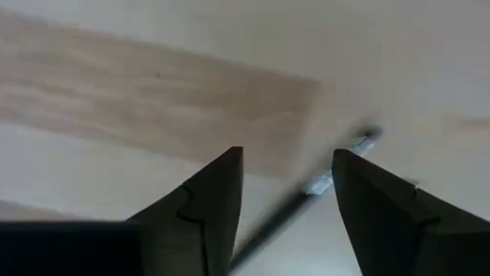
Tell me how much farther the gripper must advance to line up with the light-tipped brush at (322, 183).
Approx. 0.016 meters.
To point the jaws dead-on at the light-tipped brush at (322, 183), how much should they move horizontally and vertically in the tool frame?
Right 0.016 meters, then down 0.021 meters.
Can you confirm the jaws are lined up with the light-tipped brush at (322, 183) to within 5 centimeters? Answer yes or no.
Yes.
